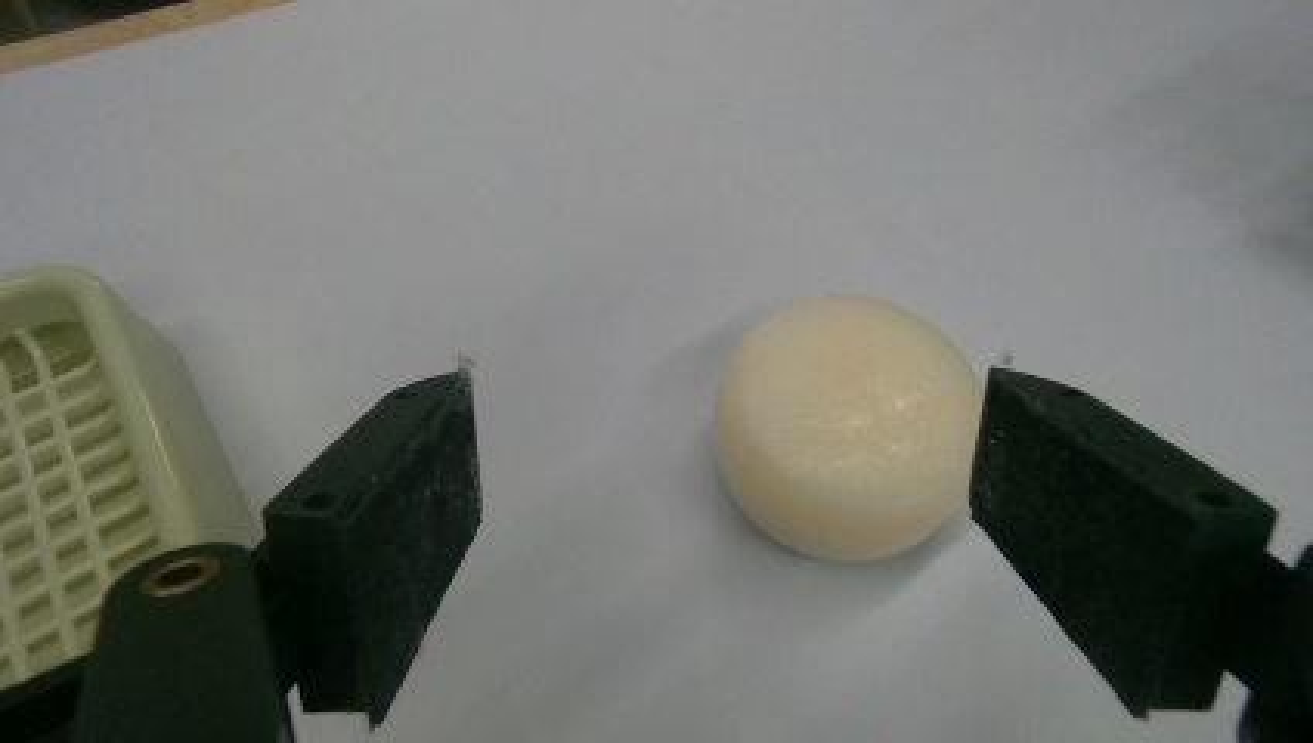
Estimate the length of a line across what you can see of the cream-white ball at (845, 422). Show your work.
Real size: about 6.7 cm
Opposite edges: (826, 558), (863, 298)
Apparent size = sqrt((863 - 826)^2 + (558 - 298)^2) = 263 px
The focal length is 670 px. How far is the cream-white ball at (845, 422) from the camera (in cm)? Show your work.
Depth = focal length * real size / apparent size = 670 * 6.7 / 263 = 17.1 cm
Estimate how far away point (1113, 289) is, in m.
0.230
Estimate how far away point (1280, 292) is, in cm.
23.1
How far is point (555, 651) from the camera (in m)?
0.158
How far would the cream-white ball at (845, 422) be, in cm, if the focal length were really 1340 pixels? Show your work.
Depth = focal length * real size / apparent size = 1340 * 6.7 / 263 = 34.1 cm
